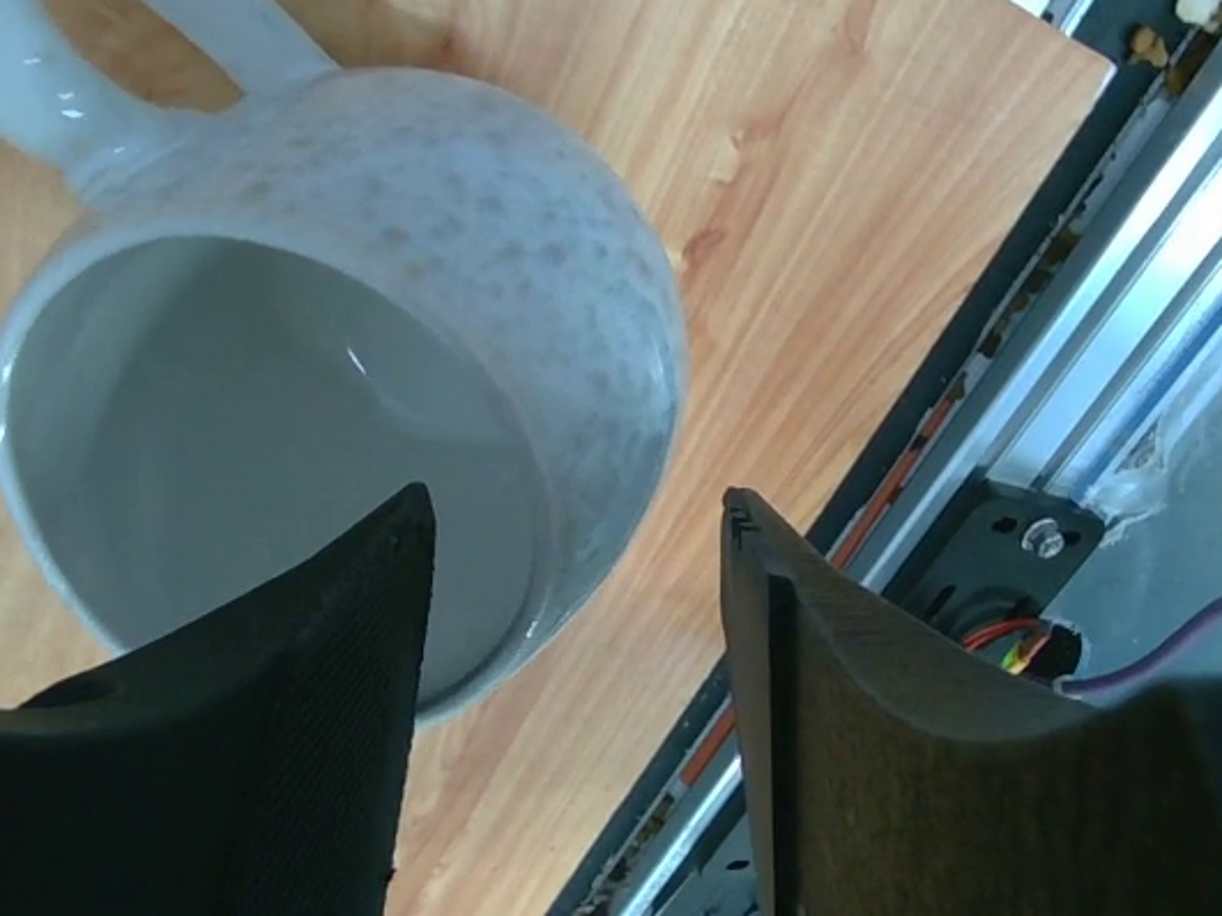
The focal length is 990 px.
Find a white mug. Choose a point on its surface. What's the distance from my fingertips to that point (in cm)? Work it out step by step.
Where the fingertips would meet: pixel (581, 516), depth ≈ 14.9 cm
White mug: pixel (348, 309), depth ≈ 19.4 cm
Ahead = object depth − fingertip depth = 19.4 − 14.9 = 4.5 cm
Right of the fingertips ≈ -4.8 cm
Down from the fingertips ≈ -3.4 cm
Straight-line distance = √(ahead² + right² + down²) = √(4.5² + (-4.8)² + (-3.4)²) = 7.4 cm
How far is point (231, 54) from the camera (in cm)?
16.6
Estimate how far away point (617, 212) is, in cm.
15.8
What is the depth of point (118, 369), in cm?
15.6
